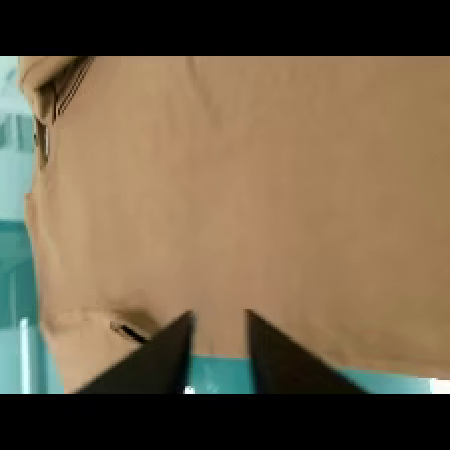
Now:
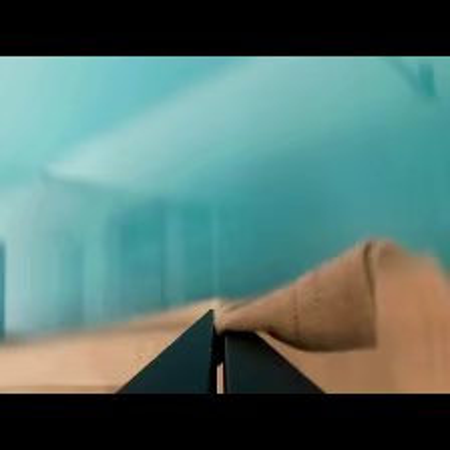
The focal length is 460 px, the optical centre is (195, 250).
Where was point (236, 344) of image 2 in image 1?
on the gripper
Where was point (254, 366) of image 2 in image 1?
on the gripper
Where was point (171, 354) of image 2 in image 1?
on the gripper
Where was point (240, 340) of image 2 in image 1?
on the gripper
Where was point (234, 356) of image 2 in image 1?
on the gripper
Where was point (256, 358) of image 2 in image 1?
on the gripper
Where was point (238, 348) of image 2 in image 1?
on the gripper
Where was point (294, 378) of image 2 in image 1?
on the gripper
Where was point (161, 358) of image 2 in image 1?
on the gripper
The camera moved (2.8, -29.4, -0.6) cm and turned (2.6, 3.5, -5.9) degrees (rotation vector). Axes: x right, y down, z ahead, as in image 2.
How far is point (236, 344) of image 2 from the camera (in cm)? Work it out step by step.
Same point in image 1: it moves with the camera, so can't triangulate
Depth by eye ≈ 13.4 cm
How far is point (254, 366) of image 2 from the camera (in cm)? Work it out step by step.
Same point in image 1: it moves with the camera, so can't triangulate
Depth by eye ≈ 11.9 cm
